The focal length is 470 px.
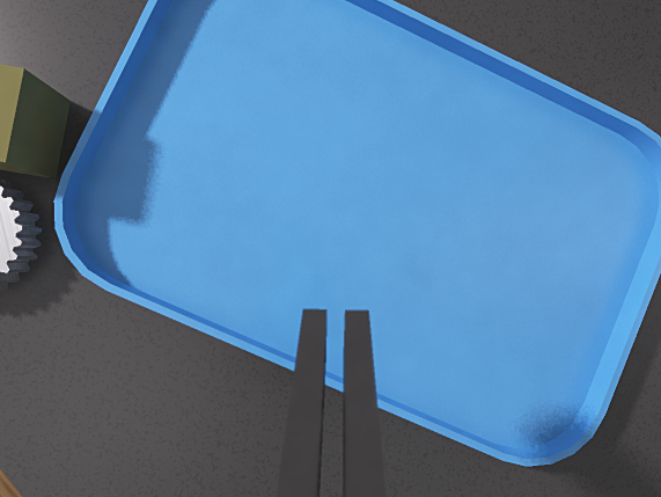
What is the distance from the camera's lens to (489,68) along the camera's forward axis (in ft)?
0.651

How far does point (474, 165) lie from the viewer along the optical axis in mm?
198

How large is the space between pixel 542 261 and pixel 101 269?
18.0cm

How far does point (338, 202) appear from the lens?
7.65 inches

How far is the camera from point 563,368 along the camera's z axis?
198 mm

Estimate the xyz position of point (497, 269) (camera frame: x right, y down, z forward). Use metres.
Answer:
(0.070, 0.009, 0.198)

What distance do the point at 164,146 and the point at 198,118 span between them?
1.7 cm

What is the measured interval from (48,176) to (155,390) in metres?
0.093

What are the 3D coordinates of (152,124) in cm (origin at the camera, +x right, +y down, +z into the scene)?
(-7.1, -5.0, 19.0)

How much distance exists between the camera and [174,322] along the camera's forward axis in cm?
19.2

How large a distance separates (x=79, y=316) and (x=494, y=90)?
7.64 inches

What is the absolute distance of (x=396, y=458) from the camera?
196mm

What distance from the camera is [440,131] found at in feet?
0.649

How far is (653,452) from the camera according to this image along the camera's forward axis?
20.3 cm
